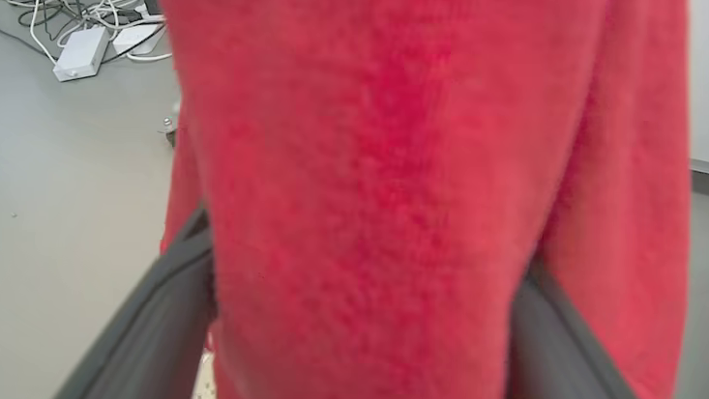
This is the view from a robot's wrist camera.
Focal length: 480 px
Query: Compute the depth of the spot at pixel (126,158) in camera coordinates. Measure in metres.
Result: approximately 0.892 m
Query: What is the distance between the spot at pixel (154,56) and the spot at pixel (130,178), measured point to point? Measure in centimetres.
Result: approximately 44.3 cm
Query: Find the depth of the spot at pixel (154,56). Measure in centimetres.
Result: approximately 114.8 cm
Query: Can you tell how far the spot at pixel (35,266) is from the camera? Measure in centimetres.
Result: approximately 73.7 cm
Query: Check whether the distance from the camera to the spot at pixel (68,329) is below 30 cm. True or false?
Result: false
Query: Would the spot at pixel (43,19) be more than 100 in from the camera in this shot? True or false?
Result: false
